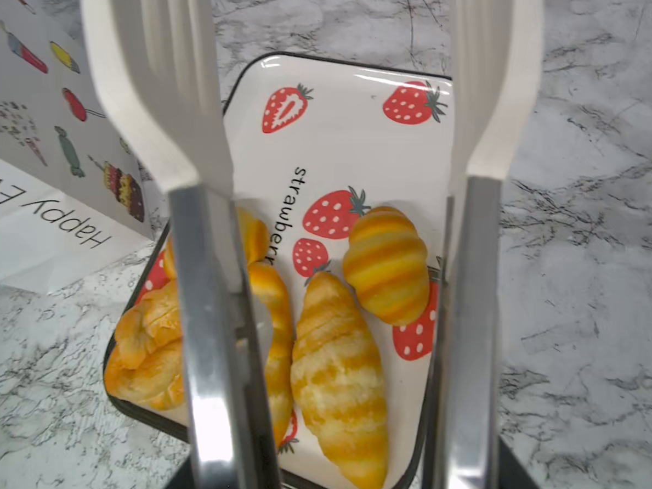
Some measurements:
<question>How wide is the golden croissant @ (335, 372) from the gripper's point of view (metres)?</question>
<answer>0.064 m</answer>
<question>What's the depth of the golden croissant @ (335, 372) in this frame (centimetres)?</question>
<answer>24.9 cm</answer>
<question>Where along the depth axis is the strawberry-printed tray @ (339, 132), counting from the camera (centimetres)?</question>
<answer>38.4 cm</answer>
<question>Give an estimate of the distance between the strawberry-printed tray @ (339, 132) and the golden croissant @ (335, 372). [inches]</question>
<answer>8.7 in</answer>
